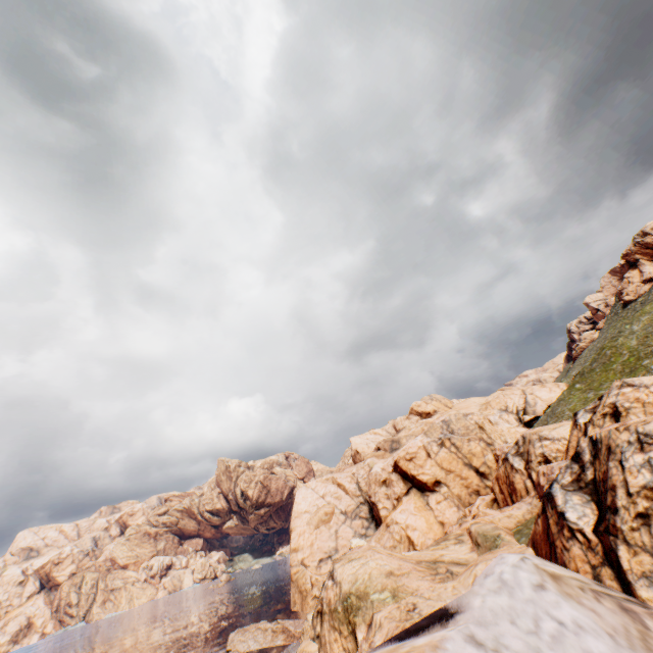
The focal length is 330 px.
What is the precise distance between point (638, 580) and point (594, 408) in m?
22.6

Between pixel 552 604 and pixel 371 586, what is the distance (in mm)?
25015

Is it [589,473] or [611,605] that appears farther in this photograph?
[589,473]

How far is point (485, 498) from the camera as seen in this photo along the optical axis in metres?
51.4

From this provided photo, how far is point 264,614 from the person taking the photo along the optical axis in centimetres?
5862

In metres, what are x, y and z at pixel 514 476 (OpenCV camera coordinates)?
(23.46, 18.75, 40.69)

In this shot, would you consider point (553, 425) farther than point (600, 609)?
Yes

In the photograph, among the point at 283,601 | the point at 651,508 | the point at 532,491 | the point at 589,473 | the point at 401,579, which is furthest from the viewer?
the point at 283,601

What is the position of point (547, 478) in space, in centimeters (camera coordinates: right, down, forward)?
(1354, 929, 2002)

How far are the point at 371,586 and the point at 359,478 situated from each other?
49.2 metres

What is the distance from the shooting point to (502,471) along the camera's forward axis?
44375mm

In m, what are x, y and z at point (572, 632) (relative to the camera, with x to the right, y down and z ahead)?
(3.28, 4.06, 4.34)

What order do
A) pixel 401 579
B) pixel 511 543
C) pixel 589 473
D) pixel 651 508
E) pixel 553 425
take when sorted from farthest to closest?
pixel 553 425, pixel 511 543, pixel 401 579, pixel 589 473, pixel 651 508

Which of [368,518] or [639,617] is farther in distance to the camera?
[368,518]

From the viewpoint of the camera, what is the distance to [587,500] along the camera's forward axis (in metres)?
15.6

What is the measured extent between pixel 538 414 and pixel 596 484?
6743 centimetres

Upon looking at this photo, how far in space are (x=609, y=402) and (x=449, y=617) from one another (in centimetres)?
2936

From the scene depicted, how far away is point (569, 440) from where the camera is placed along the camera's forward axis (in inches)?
1134

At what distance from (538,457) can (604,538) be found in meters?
30.1

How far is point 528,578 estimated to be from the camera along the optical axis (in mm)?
5219

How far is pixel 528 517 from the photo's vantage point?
32531mm

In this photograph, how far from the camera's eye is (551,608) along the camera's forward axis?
4.68 metres

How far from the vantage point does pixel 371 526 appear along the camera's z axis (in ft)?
215
